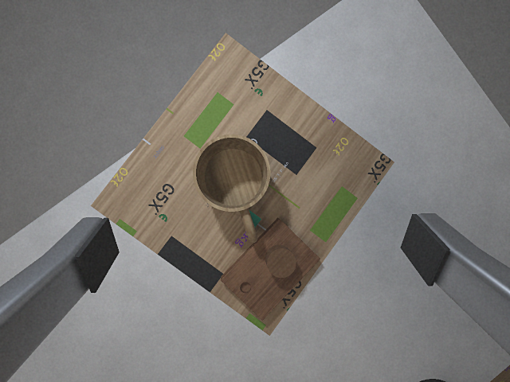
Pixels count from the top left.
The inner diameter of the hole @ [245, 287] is 1.3 centimetres.
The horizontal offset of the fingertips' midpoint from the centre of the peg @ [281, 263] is 7.3 centimetres.
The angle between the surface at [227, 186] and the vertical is 90 deg.
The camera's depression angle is 87 deg.
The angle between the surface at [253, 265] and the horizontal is 0 deg.
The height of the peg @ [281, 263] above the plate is 2.3 centimetres.
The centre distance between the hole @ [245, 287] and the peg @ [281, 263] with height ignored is 5.2 centimetres.
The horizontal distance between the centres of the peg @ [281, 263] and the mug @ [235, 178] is 11.1 centimetres.
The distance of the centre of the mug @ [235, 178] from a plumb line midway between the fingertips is 3.9 centimetres.
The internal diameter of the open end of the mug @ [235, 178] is 7.2 centimetres.
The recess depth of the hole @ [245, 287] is 0.5 centimetres.
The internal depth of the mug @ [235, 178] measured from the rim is 6.3 centimetres.
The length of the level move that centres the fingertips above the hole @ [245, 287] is 9.5 centimetres.
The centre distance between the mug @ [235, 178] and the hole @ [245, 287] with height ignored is 13.2 centimetres.
